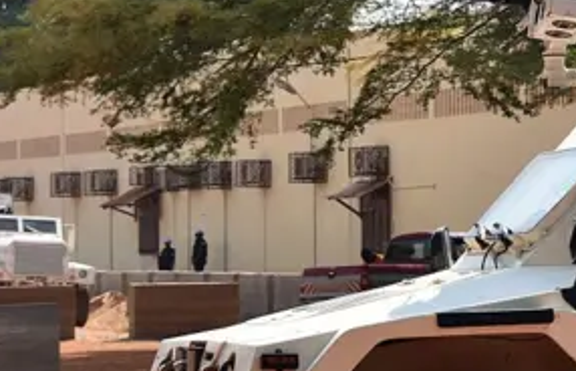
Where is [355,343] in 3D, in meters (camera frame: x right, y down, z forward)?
(0.25, 0.58, 7.45)

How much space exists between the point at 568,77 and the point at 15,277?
31.5 meters

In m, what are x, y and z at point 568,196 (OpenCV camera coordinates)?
(1.17, 0.05, 8.36)

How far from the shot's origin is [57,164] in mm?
59331

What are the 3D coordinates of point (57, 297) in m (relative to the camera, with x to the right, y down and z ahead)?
(-3.80, 1.85, 33.77)

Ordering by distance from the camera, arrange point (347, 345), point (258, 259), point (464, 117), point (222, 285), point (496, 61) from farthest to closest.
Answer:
point (258, 259), point (464, 117), point (222, 285), point (496, 61), point (347, 345)

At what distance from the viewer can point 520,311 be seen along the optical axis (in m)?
7.55

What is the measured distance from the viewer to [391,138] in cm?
4276

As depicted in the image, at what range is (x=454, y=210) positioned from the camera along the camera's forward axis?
40616 millimetres

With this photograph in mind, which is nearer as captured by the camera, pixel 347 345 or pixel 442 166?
pixel 347 345

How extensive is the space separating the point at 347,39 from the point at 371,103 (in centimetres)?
269

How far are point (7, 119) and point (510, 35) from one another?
39.9m

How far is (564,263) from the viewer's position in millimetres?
8227

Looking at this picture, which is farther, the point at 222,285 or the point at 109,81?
the point at 222,285

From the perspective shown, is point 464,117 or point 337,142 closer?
point 337,142

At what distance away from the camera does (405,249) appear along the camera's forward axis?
2875 cm

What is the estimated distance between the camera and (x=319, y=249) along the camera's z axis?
45881mm

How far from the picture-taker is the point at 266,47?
79.0 feet

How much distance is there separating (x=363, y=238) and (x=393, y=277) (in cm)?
1795

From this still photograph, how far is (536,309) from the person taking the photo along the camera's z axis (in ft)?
24.8

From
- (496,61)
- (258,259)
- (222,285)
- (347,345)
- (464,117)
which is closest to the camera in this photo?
(347,345)

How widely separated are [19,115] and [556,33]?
53.5 meters

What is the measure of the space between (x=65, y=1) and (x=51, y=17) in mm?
368
